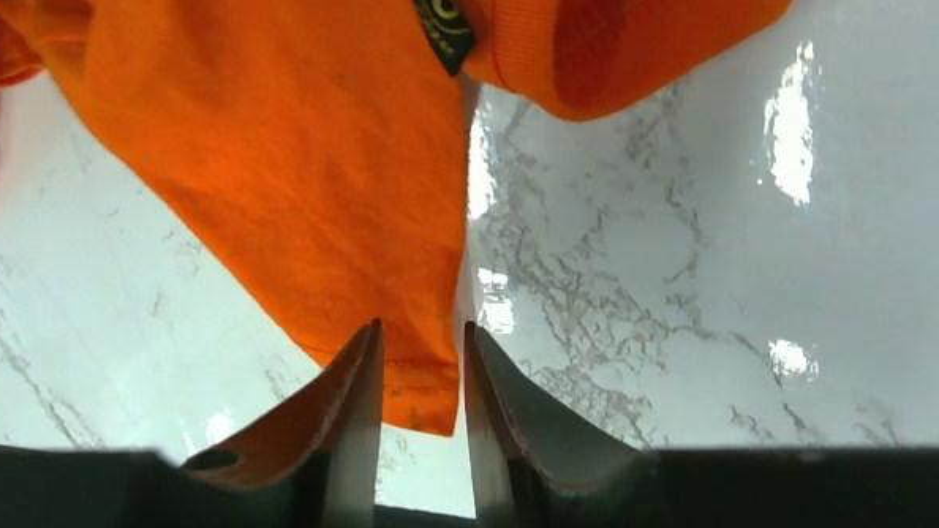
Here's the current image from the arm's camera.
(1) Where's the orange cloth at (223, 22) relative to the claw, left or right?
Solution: Left.
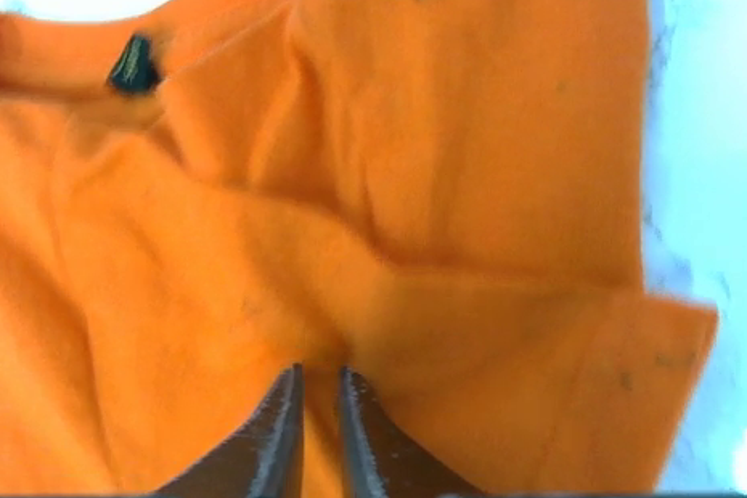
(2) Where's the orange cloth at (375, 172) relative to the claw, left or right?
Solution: Right.
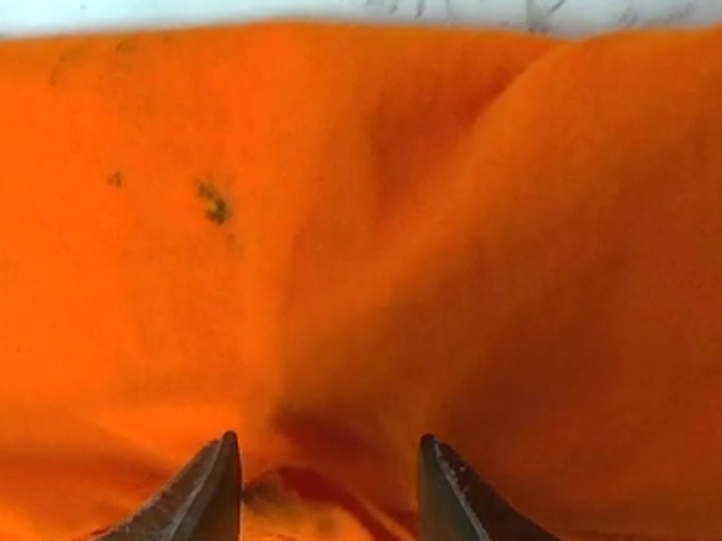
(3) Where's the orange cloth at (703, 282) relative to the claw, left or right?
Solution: Right.
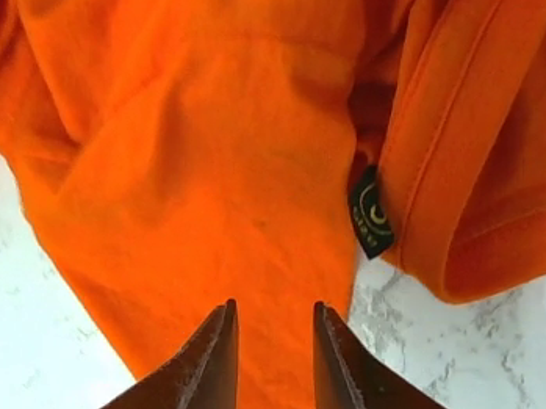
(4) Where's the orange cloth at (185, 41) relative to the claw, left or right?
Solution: Left.
